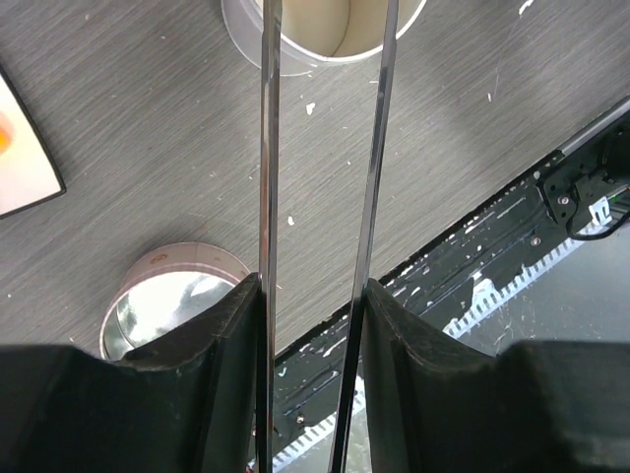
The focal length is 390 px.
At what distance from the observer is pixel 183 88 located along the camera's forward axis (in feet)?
1.046

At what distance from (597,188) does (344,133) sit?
31.3 cm

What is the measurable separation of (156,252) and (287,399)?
0.230m

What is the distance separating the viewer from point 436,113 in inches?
14.90

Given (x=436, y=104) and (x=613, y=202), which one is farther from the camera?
(x=613, y=202)

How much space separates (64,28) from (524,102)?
1.378ft

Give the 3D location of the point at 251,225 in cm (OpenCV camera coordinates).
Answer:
(-6.1, -1.2, 37.1)

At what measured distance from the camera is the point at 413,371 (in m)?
0.067

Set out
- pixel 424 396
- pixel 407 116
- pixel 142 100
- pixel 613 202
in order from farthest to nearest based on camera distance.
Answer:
pixel 613 202
pixel 407 116
pixel 142 100
pixel 424 396

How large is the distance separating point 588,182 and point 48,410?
1.729 feet

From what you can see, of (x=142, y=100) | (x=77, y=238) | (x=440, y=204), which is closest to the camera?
(x=142, y=100)

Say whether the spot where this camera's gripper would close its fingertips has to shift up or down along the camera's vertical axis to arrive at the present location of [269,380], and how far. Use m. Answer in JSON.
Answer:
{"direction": "down", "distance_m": 0.033}

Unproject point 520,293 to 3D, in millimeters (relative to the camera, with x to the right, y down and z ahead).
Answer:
(255, 68, 478)

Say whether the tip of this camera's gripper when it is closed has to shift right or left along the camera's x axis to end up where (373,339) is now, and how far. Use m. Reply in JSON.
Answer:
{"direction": "right", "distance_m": 0.019}

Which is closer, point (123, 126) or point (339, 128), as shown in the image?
point (123, 126)

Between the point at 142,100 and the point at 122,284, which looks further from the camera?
the point at 122,284

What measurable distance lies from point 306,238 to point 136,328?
179mm

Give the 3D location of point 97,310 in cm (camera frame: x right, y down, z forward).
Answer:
(-20.6, 6.9, 36.3)

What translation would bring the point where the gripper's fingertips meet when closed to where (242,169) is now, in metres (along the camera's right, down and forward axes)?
(-0.064, -0.079, 0.203)

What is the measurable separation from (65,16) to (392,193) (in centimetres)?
31.1

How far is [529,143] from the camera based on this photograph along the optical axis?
16.30 inches

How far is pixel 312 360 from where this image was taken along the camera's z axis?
0.439 meters

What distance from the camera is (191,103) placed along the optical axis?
32.4cm

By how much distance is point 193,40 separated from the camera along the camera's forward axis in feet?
1.015

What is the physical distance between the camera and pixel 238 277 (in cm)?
33.6

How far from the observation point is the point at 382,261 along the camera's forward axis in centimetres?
41.9

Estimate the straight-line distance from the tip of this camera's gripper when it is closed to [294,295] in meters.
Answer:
0.262
